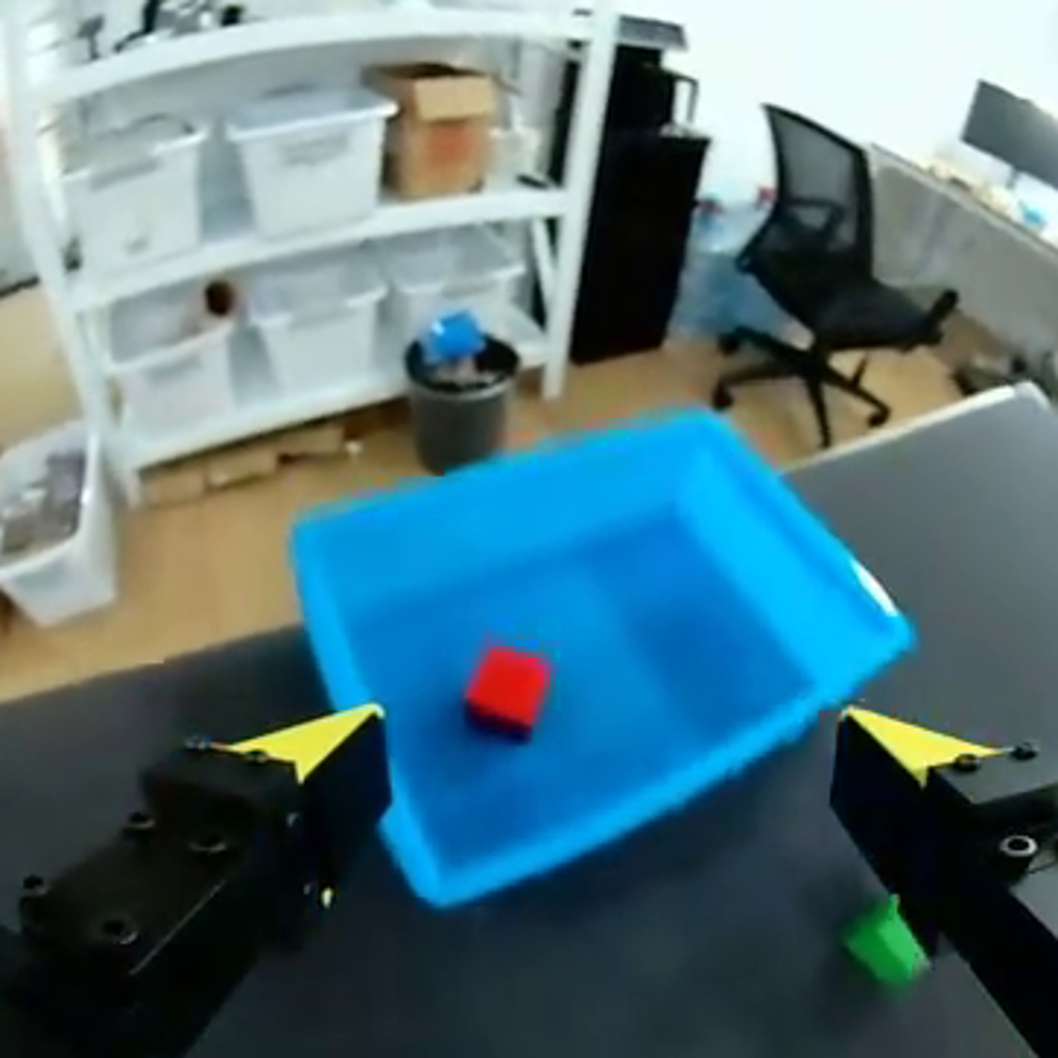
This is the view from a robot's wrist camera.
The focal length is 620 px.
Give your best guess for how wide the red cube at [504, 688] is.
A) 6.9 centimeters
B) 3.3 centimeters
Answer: B
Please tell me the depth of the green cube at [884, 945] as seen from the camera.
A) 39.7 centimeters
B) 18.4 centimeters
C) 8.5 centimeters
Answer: B
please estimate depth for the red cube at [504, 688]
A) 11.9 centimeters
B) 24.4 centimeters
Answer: B
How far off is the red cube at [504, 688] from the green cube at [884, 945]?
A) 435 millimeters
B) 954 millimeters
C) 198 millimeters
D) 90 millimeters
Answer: C
